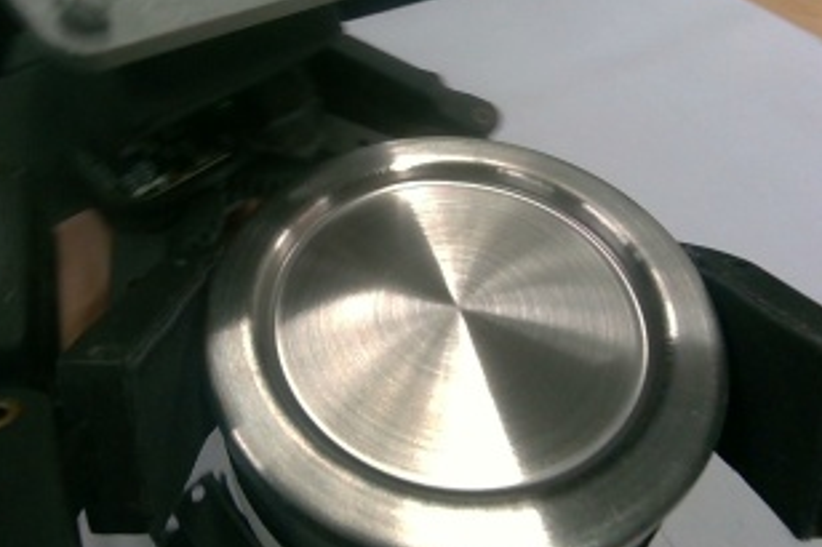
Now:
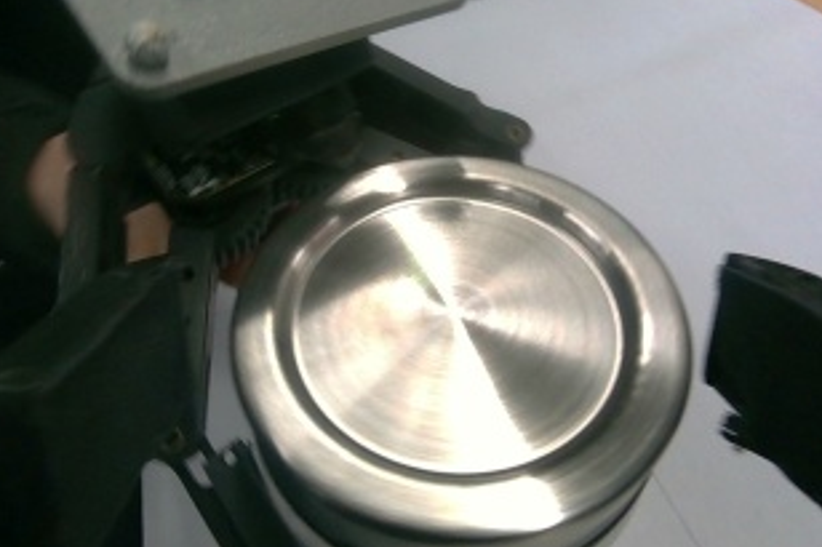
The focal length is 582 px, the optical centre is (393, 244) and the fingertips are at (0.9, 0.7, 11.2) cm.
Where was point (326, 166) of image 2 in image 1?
[287, 158]
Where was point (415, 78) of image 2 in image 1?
[374, 60]
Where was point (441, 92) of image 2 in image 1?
[403, 73]
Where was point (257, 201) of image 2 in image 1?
[209, 201]
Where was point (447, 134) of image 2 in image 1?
[412, 121]
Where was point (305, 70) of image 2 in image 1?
[261, 47]
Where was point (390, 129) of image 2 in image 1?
[353, 116]
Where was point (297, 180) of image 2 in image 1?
[254, 175]
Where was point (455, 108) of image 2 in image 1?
[419, 90]
